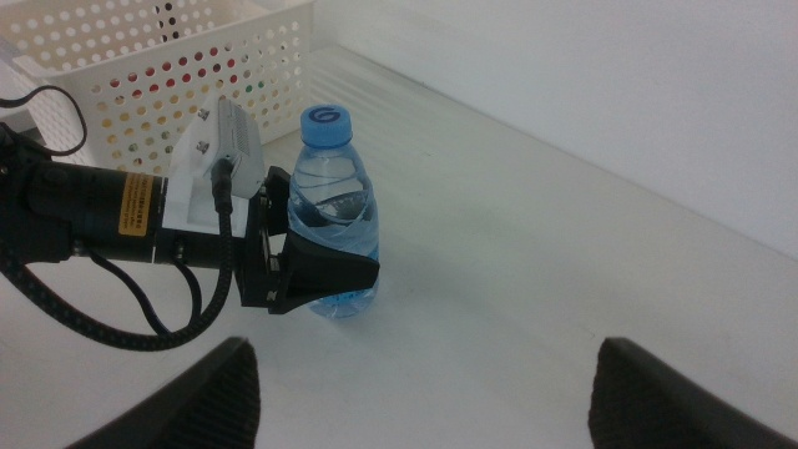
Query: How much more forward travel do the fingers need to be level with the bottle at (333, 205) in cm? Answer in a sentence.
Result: Depth-wise, along the approach, the bottle at (333, 205) lies in front of the fingers by 24.6 centimeters.
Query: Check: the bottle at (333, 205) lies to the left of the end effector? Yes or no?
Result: Yes
